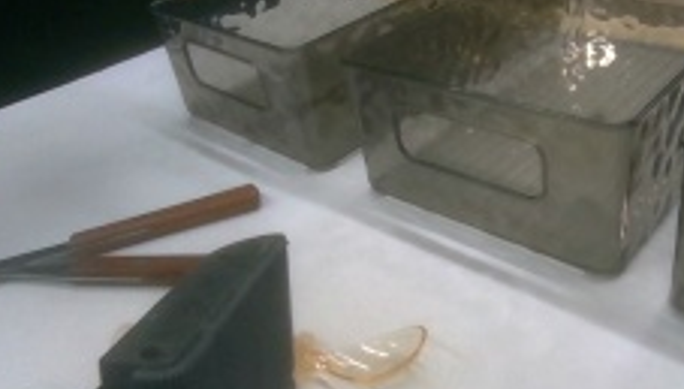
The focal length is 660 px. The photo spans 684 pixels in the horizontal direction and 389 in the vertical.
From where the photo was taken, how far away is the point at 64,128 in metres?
0.507

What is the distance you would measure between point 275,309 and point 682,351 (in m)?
0.204

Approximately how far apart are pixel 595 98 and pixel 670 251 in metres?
0.160

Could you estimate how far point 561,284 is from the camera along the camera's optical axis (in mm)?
275

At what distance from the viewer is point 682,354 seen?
23.0 cm

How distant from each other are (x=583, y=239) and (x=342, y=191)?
14.7cm

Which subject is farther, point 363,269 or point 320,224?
point 320,224

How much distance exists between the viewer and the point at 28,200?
426mm

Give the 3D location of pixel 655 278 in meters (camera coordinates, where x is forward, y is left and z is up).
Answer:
(0.266, -0.136, -0.036)

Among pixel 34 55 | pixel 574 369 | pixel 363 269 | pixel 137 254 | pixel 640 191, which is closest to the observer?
pixel 574 369

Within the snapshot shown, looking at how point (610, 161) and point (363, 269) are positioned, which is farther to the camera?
point (363, 269)

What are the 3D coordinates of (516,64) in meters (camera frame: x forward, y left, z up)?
(0.458, -0.125, 0.092)

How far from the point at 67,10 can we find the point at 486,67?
2.975ft

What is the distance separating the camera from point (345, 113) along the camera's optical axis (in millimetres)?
387

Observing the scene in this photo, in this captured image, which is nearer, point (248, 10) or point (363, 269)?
point (363, 269)

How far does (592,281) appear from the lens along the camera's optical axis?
0.895 feet

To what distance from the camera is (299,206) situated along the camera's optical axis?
36.7cm

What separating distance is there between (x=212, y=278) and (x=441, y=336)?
198 mm

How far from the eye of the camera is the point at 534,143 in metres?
0.261

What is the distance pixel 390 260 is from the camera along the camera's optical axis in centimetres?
31.3

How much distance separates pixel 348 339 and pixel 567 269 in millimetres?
102

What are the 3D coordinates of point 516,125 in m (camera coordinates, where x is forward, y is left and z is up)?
(0.263, -0.072, 0.028)

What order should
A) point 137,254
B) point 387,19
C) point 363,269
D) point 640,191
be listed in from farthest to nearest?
point 387,19 → point 137,254 → point 363,269 → point 640,191
